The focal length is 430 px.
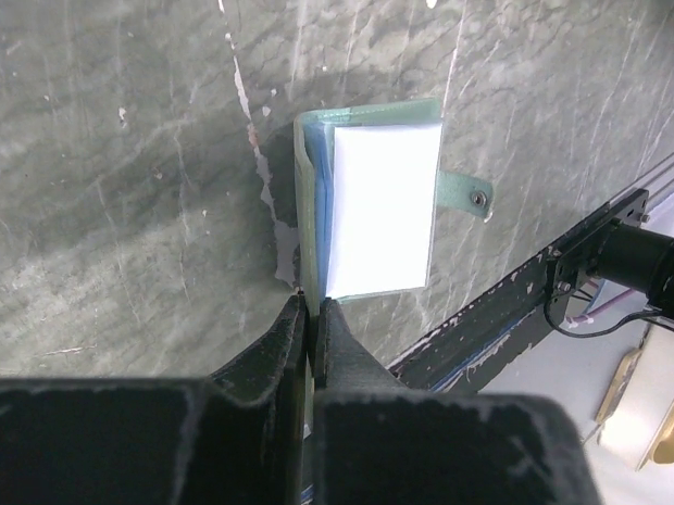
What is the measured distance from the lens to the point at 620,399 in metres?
0.811

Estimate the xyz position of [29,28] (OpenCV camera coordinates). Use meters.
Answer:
(-0.095, -0.069, 0.131)

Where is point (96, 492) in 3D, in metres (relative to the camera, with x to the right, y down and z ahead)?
(-0.017, 0.017, 0.030)

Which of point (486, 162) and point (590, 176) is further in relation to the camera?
point (590, 176)

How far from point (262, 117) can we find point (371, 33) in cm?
7.1

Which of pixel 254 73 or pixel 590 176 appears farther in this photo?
pixel 590 176

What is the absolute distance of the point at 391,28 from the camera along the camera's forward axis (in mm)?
212

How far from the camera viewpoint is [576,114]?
13.91 inches

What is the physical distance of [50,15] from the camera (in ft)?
0.435

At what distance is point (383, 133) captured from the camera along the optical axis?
0.192 metres

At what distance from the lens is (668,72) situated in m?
0.437

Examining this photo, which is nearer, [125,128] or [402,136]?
[125,128]

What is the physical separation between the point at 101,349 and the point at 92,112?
0.096m

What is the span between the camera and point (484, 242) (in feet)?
1.095

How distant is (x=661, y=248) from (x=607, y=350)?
322 mm

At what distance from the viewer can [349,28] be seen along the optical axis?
0.198 m

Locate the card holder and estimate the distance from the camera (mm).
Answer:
(379, 209), 207 mm

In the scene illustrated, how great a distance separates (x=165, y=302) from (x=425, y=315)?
7.65 inches
